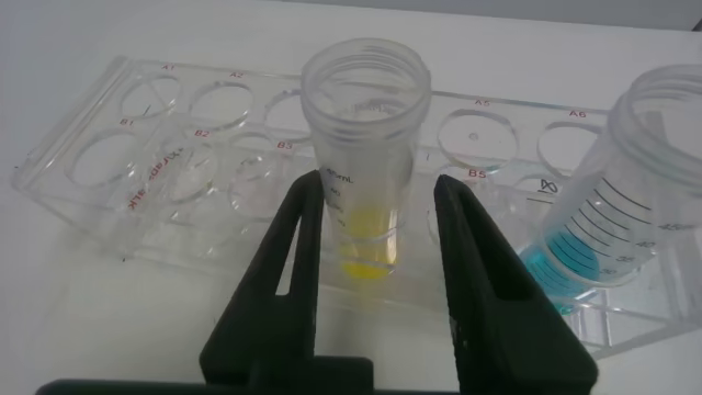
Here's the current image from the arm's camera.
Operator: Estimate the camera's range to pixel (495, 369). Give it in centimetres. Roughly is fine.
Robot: about 7 centimetres
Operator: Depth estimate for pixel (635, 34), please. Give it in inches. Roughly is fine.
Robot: about 11 inches
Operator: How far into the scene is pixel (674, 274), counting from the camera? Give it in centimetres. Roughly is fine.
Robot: about 18 centimetres
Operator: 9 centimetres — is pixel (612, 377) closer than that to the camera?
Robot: nope
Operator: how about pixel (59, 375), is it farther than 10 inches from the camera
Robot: nope
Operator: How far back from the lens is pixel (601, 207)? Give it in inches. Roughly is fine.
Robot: about 4 inches
